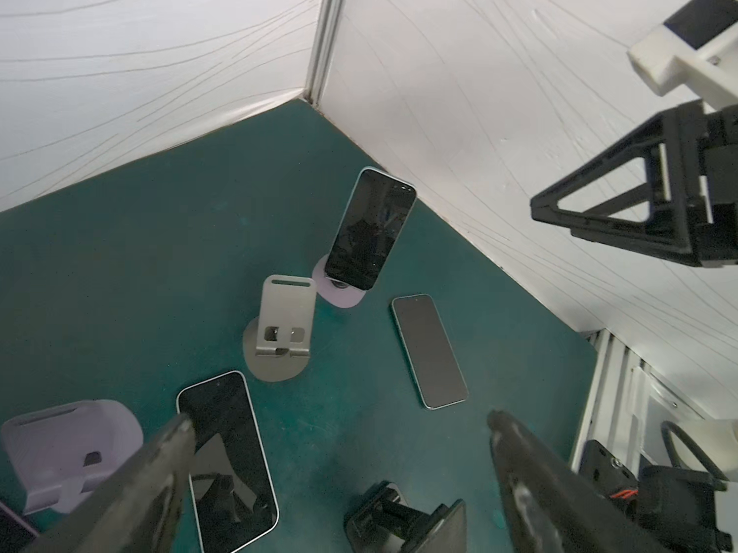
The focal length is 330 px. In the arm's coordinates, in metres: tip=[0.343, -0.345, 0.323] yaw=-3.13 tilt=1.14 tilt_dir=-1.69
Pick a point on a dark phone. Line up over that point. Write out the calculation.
Dark phone: at (233, 488)
Where the gripper would land: (257, 493)
Offset right in the picture ≈ -0.024 m
Offset up in the picture ≈ 0.004 m
Picture right, in the arm's axes = (cos(yaw), sin(yaw)) = (cos(-3.13), sin(-3.13)) = (-1.000, -0.012)
Picture up, in the arm's axes = (-sin(yaw), cos(yaw)) = (0.012, -1.000)
Move = offset right × picture right + offset up × picture up = -0.024 × (-1.000, -0.012) + 0.004 × (0.012, -1.000) = (0.024, -0.004) m
Target = tip + move = (0.343, -0.345) + (0.024, -0.004) = (0.367, -0.349) m
Length of the move = √(0.024² + (-0.004)²) = 0.024 m
Lined up to begin with (within 0.02 m)? 0.024 ≥ 0.02, so no
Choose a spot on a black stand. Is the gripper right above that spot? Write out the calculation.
Black stand: at (387, 527)
Where the gripper would land: (257, 493)
Offset right in the picture ≈ 0.118 m
Offset up in the picture ≈ -0.024 m
Picture right, in the arm's axes = (cos(yaw), sin(yaw)) = (cos(-3.13), sin(-3.13)) = (-1.000, -0.012)
Picture up, in the arm's axes = (-sin(yaw), cos(yaw)) = (0.012, -1.000)
Move = offset right × picture right + offset up × picture up = 0.118 × (-1.000, -0.012) + (-0.024) × (0.012, -1.000) = (-0.118, 0.023) m
Target = tip + move = (0.343, -0.345) + (-0.118, 0.023) = (0.225, -0.322) m
Length of the move = √((-0.118)² + 0.023²) = 0.120 m
Lined up (within 0.02 m)? 0.120 ≥ 0.02, so no
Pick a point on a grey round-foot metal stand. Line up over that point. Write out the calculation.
Grey round-foot metal stand: at (272, 368)
Where the gripper would land: (257, 493)
Offset right in the picture ≈ 0.001 m
Offset up in the picture ≈ 0.116 m
Picture right, in the arm's axes = (cos(yaw), sin(yaw)) = (cos(-3.13), sin(-3.13)) = (-1.000, -0.012)
Picture up, in the arm's axes = (-sin(yaw), cos(yaw)) = (0.012, -1.000)
Move = offset right × picture right + offset up × picture up = 0.001 × (-1.000, -0.012) + 0.116 × (0.012, -1.000) = (0.000, -0.116) m
Target = tip + move = (0.343, -0.345) + (0.000, -0.116) = (0.343, -0.461) m
Length of the move = √(0.000² + (-0.116)²) = 0.116 m
Lined up to begin with (within 0.02 m)? 0.116 ≥ 0.02, so no
